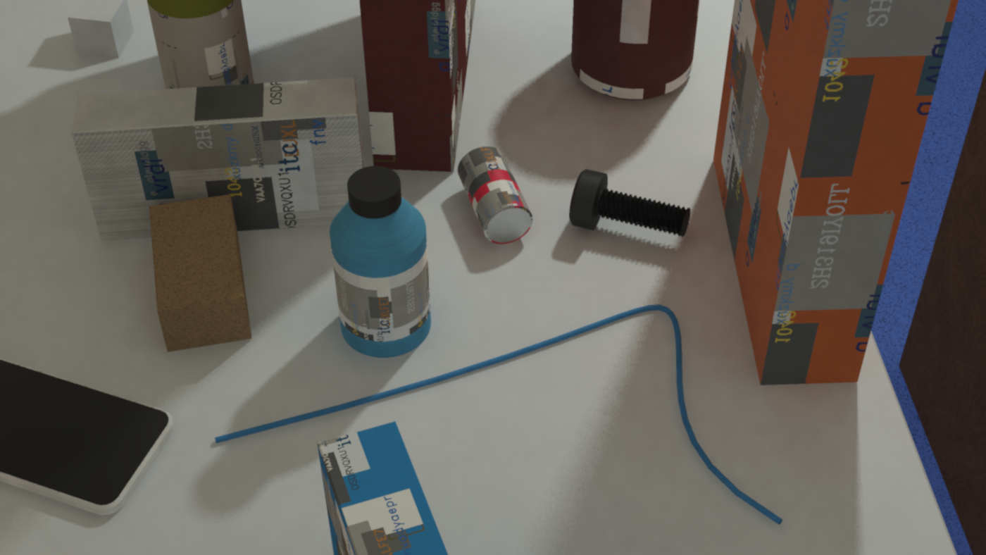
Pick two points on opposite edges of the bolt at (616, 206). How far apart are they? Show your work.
Physical size: about 7.6 cm
Edge pixels: (572, 195), (687, 224)
Size in pixels = sqrt((687 - 572)^2 + (224 - 195)^2) = 119 px
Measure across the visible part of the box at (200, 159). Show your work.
Physical size: about 17.5 cm
Edge pixels: (81, 168), (361, 149)
Size in pixels = sqrt((361 - 81)^2 + (168 - 149)^2) = 281 px
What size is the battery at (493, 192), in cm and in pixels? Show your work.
Physical size: about 6.8 cm
Edge pixels: (474, 149), (515, 240)
Size in pixels = sqrt((515 - 474)^2 + (240 - 149)^2) = 100 px
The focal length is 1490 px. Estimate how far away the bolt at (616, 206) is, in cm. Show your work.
Depth = focal length * physical size / size in pixels = 1490 * 7.6 / 119 = 95.2 cm
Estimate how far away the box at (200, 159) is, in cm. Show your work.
Depth = focal length * physical size / size in pixels = 1490 * 17.5 / 281 = 92.8 cm
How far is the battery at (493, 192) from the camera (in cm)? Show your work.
Depth = focal length * physical size / size in pixels = 1490 * 6.8 / 100 = 101.3 cm
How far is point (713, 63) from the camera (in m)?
1.10
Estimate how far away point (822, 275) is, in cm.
81.6
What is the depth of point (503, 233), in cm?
96.0
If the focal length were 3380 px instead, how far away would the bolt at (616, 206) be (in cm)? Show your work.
Depth = focal length * physical size / size in pixels = 3380 * 7.6 / 119 = 215.9 cm
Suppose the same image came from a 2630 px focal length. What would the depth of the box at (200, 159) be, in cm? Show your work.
Depth = focal length * physical size / size in pixels = 2630 * 17.5 / 281 = 163.8 cm
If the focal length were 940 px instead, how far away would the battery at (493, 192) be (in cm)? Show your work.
Depth = focal length * physical size / size in pixels = 940 * 6.8 / 100 = 63.9 cm
